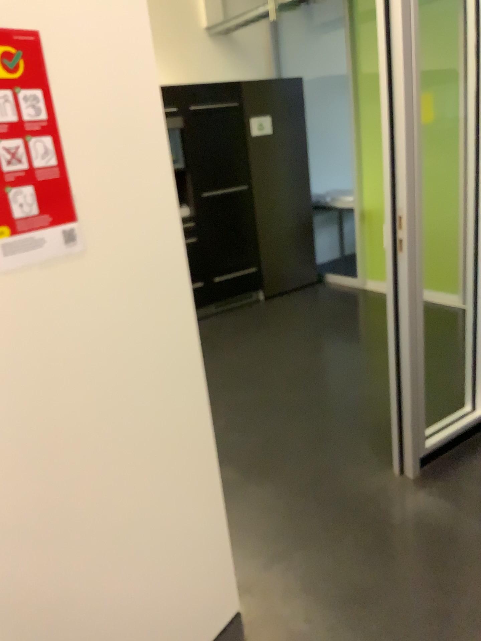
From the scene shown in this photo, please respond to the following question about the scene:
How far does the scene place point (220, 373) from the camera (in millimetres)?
3574

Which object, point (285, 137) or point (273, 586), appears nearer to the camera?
point (273, 586)

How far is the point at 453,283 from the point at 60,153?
146 inches

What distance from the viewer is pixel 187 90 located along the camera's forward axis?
14.1 ft

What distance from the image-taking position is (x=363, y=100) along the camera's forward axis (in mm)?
4527

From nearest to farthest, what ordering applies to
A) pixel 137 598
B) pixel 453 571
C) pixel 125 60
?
pixel 125 60 < pixel 137 598 < pixel 453 571

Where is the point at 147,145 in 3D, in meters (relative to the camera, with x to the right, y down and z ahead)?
(-0.21, -0.39, 1.25)

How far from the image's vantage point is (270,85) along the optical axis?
4.71 m

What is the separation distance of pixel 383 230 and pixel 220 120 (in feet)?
5.30

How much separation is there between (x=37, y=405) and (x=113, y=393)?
190 millimetres

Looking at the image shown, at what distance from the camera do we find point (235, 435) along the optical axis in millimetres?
2777

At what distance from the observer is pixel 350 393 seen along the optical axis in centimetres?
308

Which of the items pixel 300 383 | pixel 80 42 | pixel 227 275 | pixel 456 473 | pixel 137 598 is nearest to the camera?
pixel 80 42

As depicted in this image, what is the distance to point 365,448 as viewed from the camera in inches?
99.3

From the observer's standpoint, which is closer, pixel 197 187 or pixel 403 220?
pixel 403 220

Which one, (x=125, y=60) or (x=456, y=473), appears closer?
(x=125, y=60)

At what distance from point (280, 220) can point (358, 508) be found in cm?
327

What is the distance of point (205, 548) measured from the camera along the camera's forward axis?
1.57 meters

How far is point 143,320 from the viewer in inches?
50.8

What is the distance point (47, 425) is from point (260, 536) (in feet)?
3.98

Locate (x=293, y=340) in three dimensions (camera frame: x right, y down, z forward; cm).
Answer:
(40, 20, 401)

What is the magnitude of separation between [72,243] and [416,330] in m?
1.44

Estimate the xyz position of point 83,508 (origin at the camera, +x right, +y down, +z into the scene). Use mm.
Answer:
(-343, 426, 1192)
